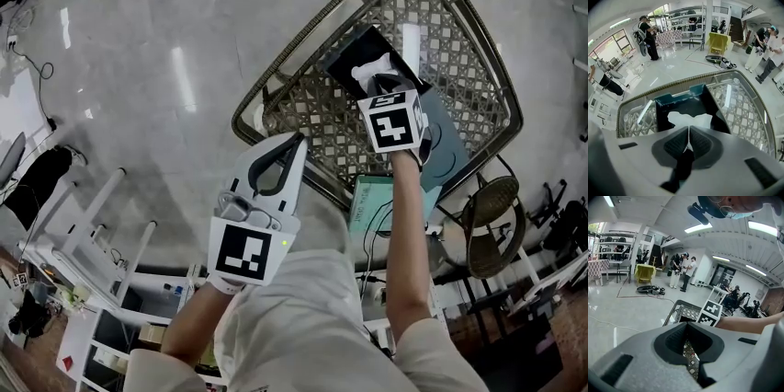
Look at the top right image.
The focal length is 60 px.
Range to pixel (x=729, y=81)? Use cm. 20.8 centimetres
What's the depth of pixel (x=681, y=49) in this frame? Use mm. 1892 millimetres
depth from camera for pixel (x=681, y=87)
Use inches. 8.7 inches
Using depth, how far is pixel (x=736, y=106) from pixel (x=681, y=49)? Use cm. 260.9 centimetres
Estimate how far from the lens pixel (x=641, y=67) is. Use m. 1.627 metres
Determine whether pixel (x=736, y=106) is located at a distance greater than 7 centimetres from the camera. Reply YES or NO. YES
